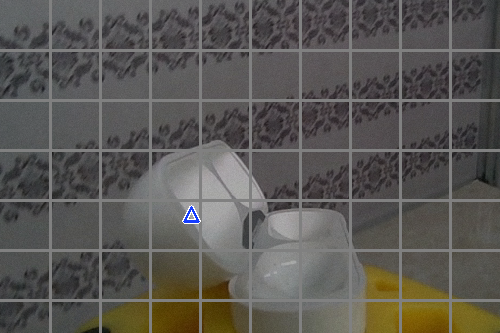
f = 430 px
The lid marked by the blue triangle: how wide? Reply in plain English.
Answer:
I'd put it at 22 mm.
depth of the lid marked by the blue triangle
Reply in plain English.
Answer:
It's roughly 68 mm from the lens.
